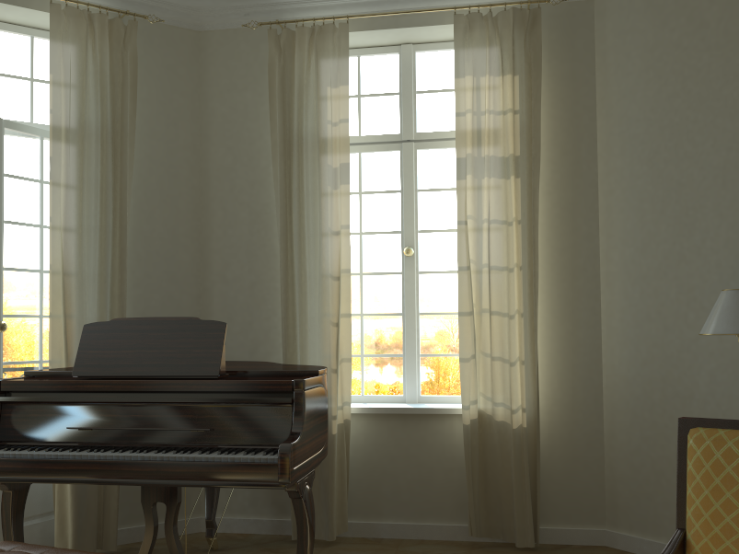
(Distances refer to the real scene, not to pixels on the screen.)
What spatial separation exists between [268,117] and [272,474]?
10.0 ft

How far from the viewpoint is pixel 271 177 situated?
18.5ft

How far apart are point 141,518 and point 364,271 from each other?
7.38 ft

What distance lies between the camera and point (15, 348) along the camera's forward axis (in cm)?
501

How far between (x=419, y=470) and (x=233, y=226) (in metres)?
2.08

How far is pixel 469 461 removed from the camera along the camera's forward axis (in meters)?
5.09

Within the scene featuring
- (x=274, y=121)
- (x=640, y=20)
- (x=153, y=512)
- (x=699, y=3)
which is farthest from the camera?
(x=274, y=121)

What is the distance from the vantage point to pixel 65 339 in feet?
15.9

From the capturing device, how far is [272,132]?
17.9 ft

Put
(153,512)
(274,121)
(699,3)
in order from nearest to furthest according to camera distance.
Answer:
(153,512) < (699,3) < (274,121)

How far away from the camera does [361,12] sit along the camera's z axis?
220 inches

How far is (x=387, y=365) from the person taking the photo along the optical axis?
5.73 m

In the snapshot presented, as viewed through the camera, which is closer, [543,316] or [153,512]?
[153,512]

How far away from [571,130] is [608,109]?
0.86 ft

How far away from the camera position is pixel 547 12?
17.7 feet

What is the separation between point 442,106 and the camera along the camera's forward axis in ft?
19.0

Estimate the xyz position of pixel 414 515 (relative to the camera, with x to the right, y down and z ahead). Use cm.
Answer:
(30, 157, 532)

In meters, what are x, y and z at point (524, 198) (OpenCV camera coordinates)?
(0.97, -0.49, 5.18)

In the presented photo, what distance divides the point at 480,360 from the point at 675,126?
182 cm

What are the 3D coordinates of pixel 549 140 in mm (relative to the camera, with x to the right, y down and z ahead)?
(1169, -885, 5342)

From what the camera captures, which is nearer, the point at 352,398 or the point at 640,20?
the point at 640,20

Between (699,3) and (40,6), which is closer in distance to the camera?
(699,3)

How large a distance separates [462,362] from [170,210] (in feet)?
7.30
